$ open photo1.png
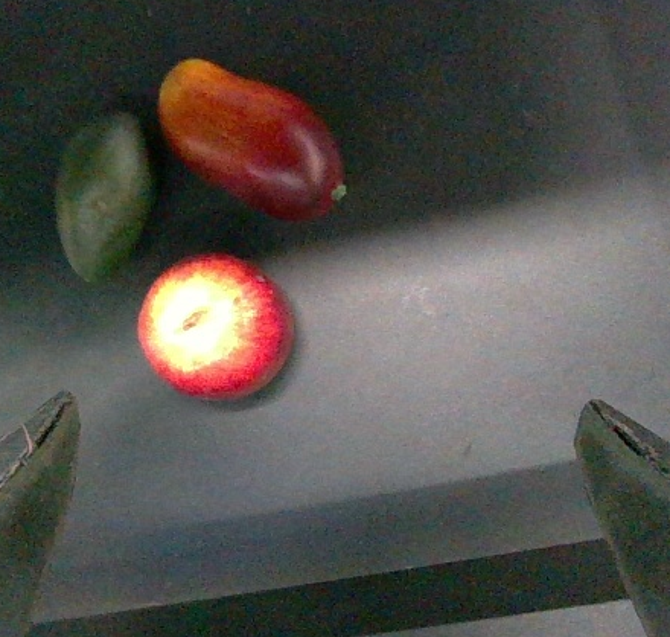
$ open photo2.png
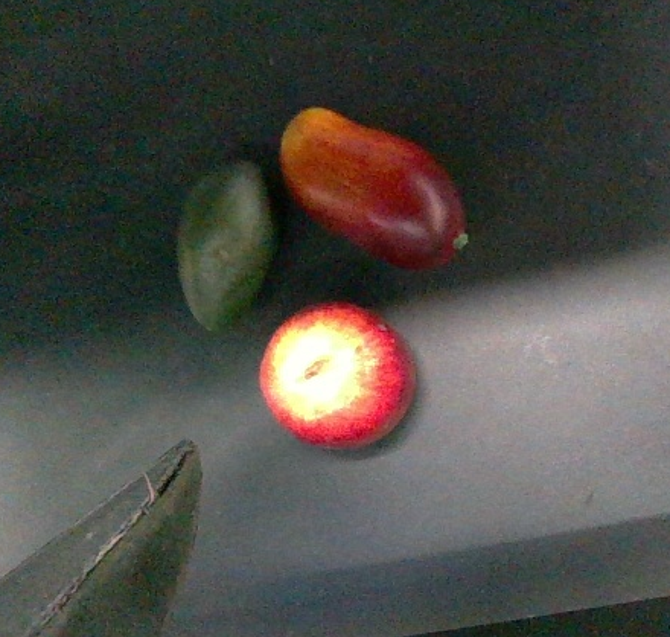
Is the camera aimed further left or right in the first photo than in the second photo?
right
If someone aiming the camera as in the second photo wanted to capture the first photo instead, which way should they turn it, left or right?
right
